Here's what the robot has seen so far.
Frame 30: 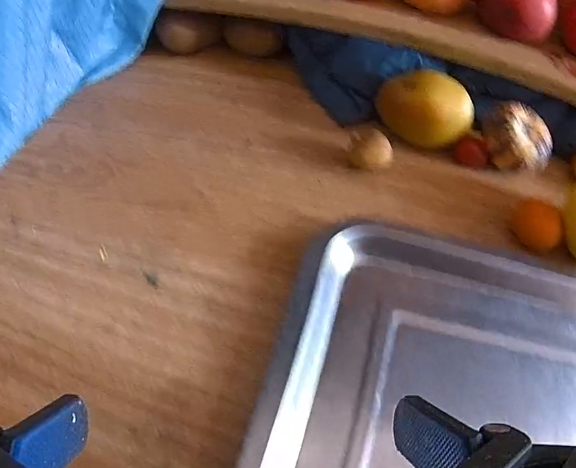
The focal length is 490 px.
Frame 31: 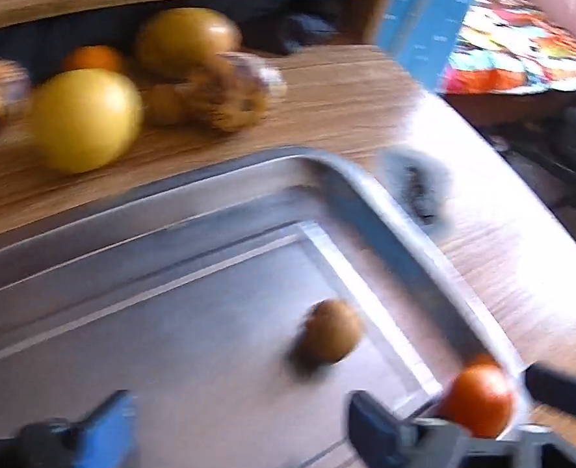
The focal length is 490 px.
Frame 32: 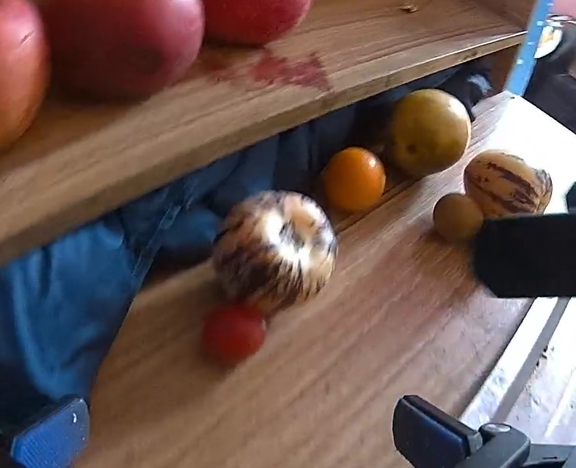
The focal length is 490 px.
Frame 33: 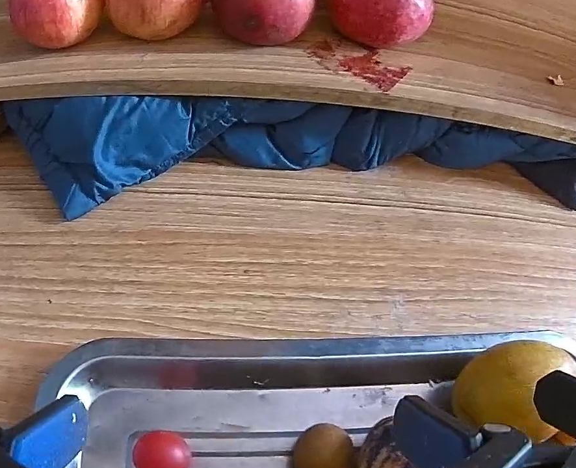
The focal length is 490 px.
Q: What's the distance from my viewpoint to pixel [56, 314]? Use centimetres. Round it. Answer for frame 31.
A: About 19 cm.
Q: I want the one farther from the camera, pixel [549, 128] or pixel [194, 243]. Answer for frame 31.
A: Pixel [549, 128].
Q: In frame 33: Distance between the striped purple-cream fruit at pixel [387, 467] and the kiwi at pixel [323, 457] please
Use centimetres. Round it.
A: About 3 cm.
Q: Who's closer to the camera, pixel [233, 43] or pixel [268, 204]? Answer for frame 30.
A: Pixel [268, 204], it seems.
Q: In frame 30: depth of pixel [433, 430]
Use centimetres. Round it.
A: Maybe 11 cm.
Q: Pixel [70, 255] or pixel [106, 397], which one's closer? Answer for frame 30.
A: Pixel [106, 397] is closer to the camera.
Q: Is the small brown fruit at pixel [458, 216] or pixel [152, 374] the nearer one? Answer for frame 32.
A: pixel [152, 374]
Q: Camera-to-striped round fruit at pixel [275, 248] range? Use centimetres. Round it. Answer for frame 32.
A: I'd say 18 cm.
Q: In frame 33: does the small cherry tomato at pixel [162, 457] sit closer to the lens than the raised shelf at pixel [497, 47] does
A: yes
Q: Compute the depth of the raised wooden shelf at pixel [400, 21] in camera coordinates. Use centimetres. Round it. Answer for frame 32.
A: About 31 cm from the camera.
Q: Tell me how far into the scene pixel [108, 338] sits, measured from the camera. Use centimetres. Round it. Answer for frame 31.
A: I'd estimate 20 cm.
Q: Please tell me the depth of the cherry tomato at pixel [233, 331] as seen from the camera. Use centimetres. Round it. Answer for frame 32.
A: 19 cm.
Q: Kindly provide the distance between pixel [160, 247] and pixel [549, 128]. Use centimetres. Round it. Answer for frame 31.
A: Straight line: 198 cm.
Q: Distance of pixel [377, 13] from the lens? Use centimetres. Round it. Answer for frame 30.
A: About 34 cm.
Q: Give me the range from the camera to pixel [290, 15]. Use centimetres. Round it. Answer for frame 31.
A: 37 cm from the camera.
